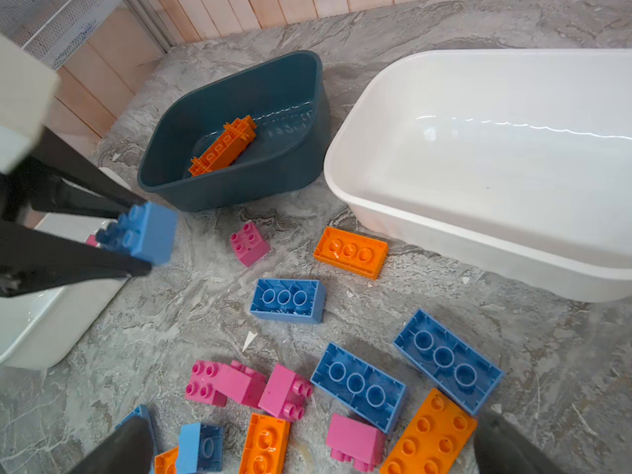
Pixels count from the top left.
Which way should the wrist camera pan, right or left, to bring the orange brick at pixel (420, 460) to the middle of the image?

Right

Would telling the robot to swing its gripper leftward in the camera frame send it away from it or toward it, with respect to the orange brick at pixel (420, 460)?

Away from it

